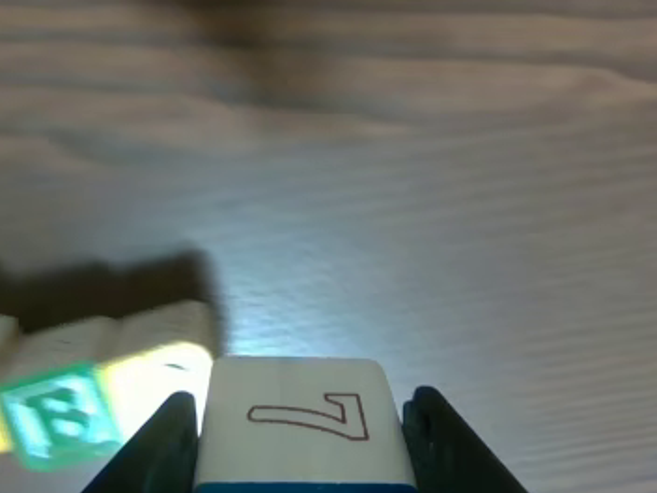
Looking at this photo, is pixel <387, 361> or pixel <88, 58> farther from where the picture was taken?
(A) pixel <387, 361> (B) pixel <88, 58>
(A) pixel <387, 361>
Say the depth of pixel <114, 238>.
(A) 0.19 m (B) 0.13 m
(A) 0.19 m
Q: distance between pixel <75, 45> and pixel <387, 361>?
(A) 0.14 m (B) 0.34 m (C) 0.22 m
(A) 0.14 m
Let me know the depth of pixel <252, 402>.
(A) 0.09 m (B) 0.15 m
(A) 0.09 m
